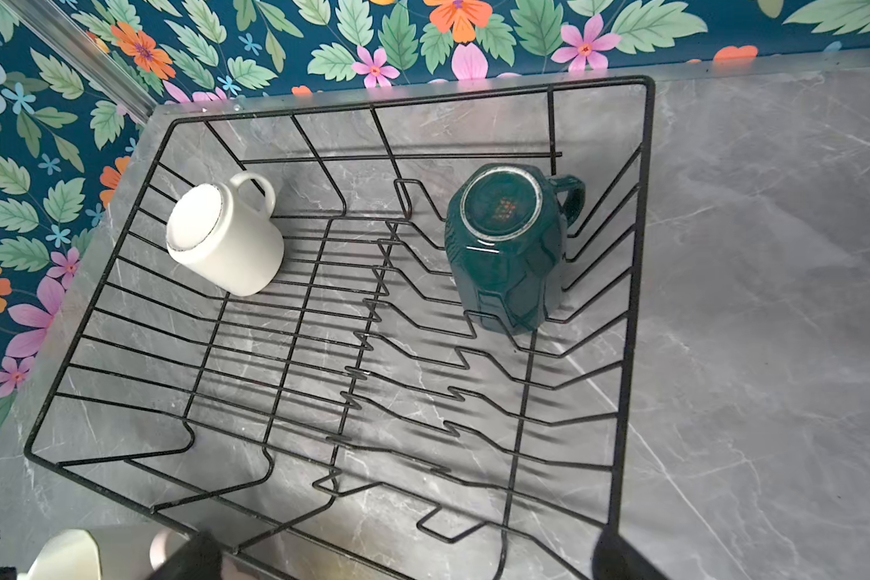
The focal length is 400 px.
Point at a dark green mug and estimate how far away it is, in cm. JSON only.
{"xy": [507, 229], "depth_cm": 22.4}
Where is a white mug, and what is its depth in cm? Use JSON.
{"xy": [220, 237], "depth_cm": 35.7}
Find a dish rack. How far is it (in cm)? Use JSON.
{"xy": [393, 452], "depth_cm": 33.6}
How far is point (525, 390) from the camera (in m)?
0.316
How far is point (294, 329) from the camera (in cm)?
42.3
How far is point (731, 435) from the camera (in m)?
0.270
